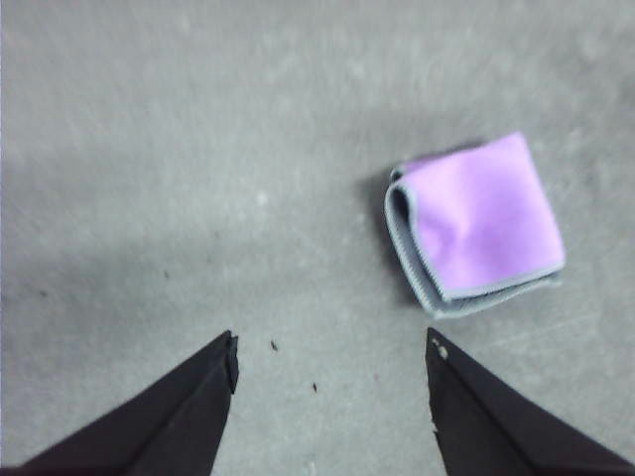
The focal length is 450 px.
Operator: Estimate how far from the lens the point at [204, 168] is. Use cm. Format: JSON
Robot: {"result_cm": 33.7}
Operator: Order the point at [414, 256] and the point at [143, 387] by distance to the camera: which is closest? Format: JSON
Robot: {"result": "point at [143, 387]"}
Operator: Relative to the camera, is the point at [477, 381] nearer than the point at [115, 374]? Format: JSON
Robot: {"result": true}
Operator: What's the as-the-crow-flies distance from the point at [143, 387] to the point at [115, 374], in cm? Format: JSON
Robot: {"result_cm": 1.9}
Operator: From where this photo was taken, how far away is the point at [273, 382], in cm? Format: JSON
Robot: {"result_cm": 30.3}
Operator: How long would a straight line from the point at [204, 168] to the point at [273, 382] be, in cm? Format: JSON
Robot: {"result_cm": 16.3}
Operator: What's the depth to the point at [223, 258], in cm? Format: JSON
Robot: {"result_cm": 32.1}
